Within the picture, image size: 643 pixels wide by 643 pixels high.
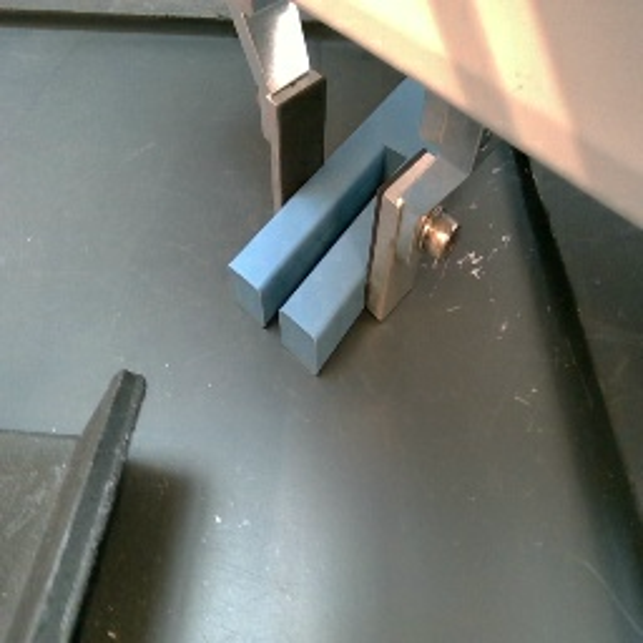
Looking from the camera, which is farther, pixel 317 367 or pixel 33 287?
pixel 33 287

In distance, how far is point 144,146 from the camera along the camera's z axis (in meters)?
0.190

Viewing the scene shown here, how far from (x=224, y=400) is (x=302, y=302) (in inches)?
1.35

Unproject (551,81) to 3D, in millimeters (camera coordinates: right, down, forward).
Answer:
(33, -25, 54)

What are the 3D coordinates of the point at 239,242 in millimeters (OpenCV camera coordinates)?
(-30, -25, 158)

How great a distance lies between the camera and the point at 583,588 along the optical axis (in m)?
0.098

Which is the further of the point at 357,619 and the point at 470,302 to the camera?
the point at 470,302

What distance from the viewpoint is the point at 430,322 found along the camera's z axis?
137mm

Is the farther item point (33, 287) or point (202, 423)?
point (33, 287)

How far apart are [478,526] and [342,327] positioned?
0.191 feet

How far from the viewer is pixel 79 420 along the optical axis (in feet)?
0.402

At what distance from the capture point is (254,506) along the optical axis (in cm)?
10.9

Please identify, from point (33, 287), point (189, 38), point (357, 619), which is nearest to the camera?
point (357, 619)

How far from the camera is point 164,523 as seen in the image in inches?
4.24

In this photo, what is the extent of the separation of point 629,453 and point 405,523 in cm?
5.9

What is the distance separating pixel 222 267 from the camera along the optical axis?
0.152 m

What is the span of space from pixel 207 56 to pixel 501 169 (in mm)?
171

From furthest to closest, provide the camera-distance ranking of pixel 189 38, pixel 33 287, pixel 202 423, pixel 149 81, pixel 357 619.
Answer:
pixel 189 38 > pixel 149 81 > pixel 33 287 > pixel 202 423 > pixel 357 619

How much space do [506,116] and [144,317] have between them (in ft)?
0.404

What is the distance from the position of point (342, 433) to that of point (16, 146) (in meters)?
0.194

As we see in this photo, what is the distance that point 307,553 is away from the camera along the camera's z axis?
0.103 metres

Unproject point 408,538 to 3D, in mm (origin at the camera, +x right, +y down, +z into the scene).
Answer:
(25, 43, 105)

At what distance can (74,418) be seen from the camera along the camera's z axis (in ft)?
0.403
